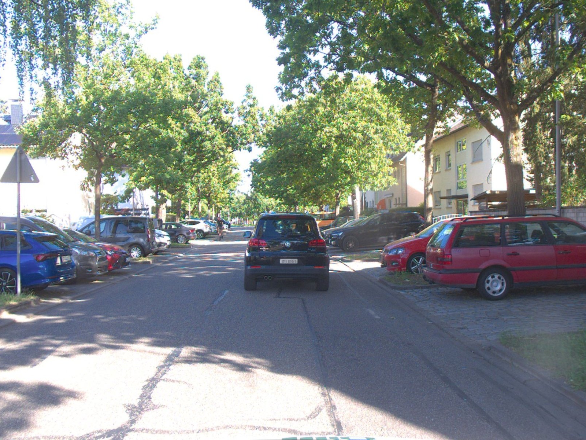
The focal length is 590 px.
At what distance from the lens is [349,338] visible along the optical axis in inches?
314

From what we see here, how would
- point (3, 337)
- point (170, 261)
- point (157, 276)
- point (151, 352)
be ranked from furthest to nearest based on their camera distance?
point (170, 261), point (157, 276), point (3, 337), point (151, 352)

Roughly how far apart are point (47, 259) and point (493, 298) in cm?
934

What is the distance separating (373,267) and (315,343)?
1170 cm

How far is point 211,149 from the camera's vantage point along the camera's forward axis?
4078 cm

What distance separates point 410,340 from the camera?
7839mm

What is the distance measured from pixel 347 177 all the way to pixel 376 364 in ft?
114

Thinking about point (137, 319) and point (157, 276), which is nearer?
point (137, 319)

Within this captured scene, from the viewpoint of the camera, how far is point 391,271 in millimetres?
15881

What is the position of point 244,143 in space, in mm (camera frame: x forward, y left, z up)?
(43332, 3548, 5367)

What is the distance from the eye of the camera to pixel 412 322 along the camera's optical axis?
9.26 metres

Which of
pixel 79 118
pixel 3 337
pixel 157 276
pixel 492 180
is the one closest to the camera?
pixel 3 337

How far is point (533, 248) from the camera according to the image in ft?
35.7

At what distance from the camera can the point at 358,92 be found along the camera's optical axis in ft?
120

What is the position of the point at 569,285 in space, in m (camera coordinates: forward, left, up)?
(10.95, -5.13, -1.15)

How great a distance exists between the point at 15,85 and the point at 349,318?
31.7ft

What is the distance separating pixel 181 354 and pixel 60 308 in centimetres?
619

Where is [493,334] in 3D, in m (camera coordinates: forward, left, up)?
(8.17, -2.78, -1.50)

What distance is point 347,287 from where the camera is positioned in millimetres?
13971

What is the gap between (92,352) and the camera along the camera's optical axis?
762cm

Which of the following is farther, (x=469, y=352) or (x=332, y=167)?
(x=332, y=167)

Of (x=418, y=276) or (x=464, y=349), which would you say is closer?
(x=464, y=349)

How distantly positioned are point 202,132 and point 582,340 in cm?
3647
